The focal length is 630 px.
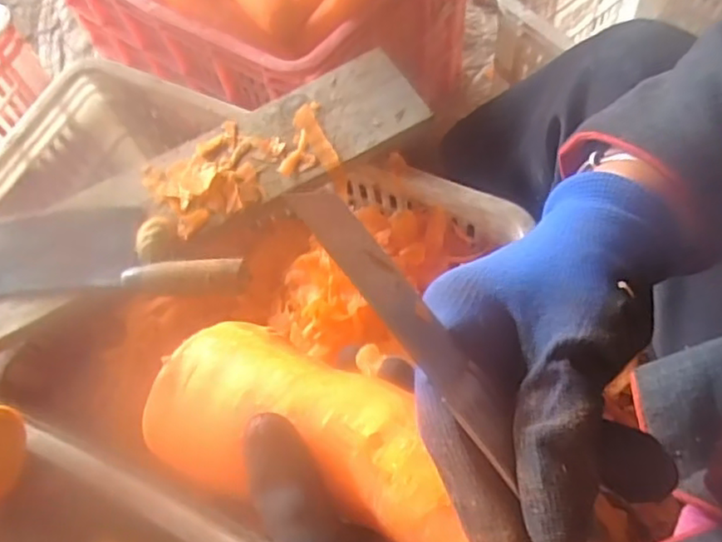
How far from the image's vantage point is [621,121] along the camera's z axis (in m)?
0.274

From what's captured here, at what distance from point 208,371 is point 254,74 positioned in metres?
0.459

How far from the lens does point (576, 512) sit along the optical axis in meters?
0.189

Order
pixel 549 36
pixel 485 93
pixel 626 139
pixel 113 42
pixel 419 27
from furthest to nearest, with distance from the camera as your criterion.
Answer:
pixel 485 93 → pixel 113 42 → pixel 419 27 → pixel 549 36 → pixel 626 139

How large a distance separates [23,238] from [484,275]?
1.574 feet

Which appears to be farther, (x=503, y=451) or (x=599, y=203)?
(x=599, y=203)

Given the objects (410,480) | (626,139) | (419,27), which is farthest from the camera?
(419,27)

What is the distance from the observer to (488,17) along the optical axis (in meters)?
1.020

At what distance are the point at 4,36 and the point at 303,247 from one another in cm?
41.6

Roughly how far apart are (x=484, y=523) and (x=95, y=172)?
2.123ft

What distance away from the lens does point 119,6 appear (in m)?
0.735

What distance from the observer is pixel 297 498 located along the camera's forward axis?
244 mm

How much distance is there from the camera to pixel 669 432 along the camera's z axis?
325mm

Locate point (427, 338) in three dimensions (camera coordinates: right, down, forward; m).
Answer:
(0.022, 0.022, 0.208)

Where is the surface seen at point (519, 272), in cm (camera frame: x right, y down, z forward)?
(5.7, 0.0, 22.4)

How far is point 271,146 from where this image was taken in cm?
57.4

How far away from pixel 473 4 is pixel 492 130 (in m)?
0.482

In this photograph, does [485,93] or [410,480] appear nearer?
[410,480]

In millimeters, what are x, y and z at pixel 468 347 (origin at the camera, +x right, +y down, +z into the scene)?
(36, 25, 215)

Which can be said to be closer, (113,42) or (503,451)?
(503,451)

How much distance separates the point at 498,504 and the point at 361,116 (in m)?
0.440

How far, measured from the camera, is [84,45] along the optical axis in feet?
3.397

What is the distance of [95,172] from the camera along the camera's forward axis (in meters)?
0.720
